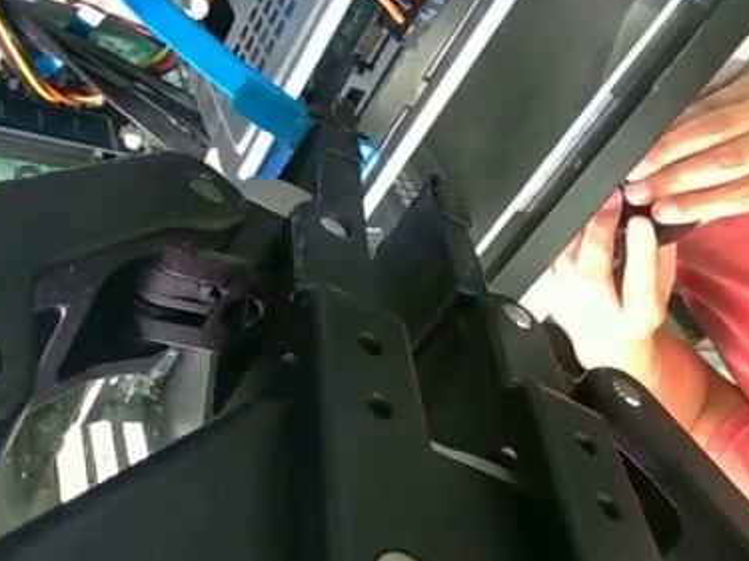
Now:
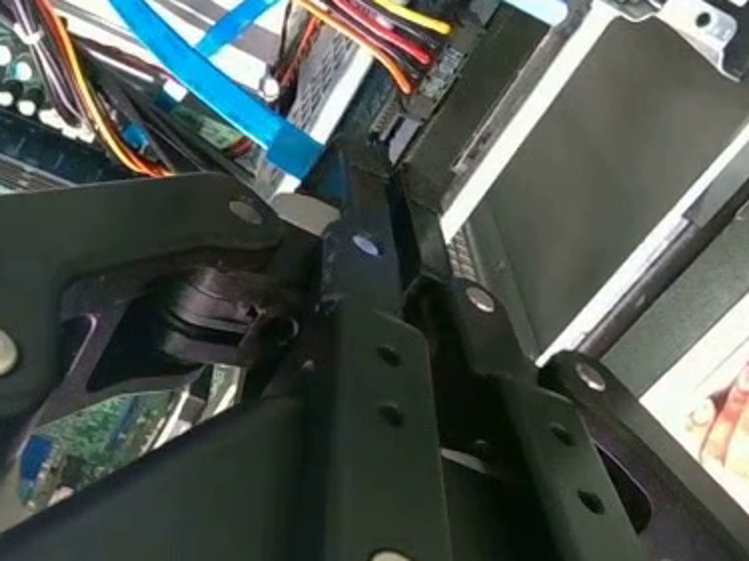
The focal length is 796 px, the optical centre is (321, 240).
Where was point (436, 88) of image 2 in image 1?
[428, 17]
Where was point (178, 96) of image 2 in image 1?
[94, 21]
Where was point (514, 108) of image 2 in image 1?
[475, 19]
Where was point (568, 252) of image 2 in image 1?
[484, 121]
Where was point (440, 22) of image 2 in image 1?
out of view
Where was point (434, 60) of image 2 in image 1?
out of view
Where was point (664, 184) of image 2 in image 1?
[573, 59]
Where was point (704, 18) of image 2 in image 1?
out of view
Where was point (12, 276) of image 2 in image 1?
on the gripper
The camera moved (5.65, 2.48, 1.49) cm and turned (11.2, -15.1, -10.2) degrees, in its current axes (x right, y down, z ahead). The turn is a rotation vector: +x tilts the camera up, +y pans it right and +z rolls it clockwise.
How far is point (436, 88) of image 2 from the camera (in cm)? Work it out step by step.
Same point in image 1: (428, 17)
Lens distortion: small
Without the rotation = (428, 17) rotated by (-11.2, 15.1, 10.2) degrees = (674, 210)
Shift in x = 674 - 436 = 238 px
Pixels from centre = 674 - 321 = 353 px
Depth = (focal length * move right - pixels from centre * move ahead) / shift = (796 * 5.65 - 353 * 1.49) / 238 = (4497.4 - 525.97) / 238 = 3971.43 / 238 = 16.7 cm
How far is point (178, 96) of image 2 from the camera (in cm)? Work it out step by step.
Same point in image 1: (94, 21)
Lens distortion: small
Without the rotation = (94, 21) rotated by (-11.2, 15.1, 10.2) degrees = (339, 170)
Shift in x = 339 - 178 = 161 px
Pixels from centre = 339 - 321 = 18 px
Depth = (focal length * move right - pixels from centre * move ahead) / shift = (796 * 5.65 - 18 * 1.49) / 161 = (4497.4 - 26.82) / 161 = 4470.58 / 161 = 27.8 cm
